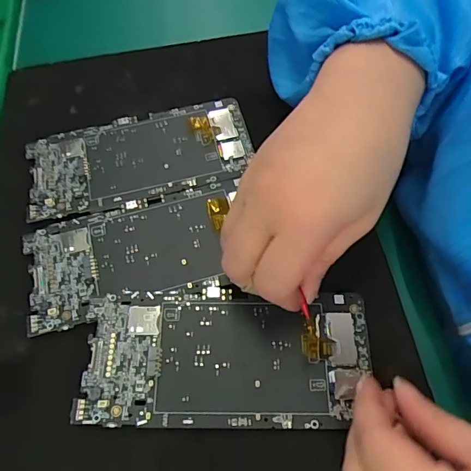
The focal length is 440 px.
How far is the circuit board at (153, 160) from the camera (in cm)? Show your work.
Endpoints: (29, 188), (249, 134)
Physical size ≈ 16.1 cm
Apparent size = √((249 − 29)² + (188 − 134)²) = 227 px
Distance = focal length × physical size / apparent size = 440 × 16.1 / 227 = 31.2 cm
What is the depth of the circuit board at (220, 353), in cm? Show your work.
Endpoints: (89, 362), (370, 360)
Physical size ≈ 15.4 cm
Apparent size = √((370 − 89)² + (362 − 360)²) = 281 px
Distance = focal length × physical size / apparent size = 440 × 15.4 / 281 = 24.1 cm
